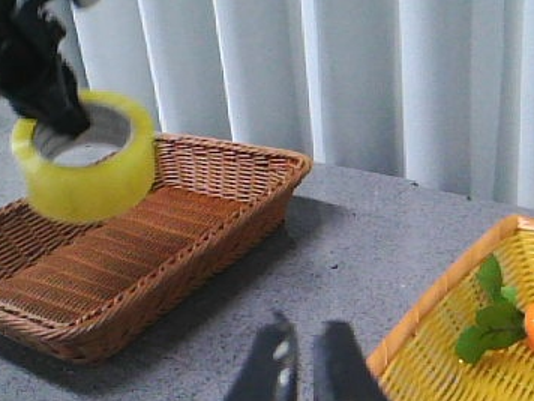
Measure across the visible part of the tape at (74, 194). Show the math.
True size ~ 9.9 cm
Edge pixels: (25, 176), (153, 135)
Apparent size = sqrt((153 - 25)**2 + (176 - 135)**2) = 134 px
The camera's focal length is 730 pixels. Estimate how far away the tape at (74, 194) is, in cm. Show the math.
Distance from the camera = focal length * true size / apparent size = 730 * 9.9 / 134 = 53.9 cm
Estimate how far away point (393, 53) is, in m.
0.842
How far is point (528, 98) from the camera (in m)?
0.734
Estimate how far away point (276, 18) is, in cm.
90.7
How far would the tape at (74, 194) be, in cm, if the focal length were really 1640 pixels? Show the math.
Distance from the camera = focal length * true size / apparent size = 1640 * 9.9 / 134 = 121.2 cm
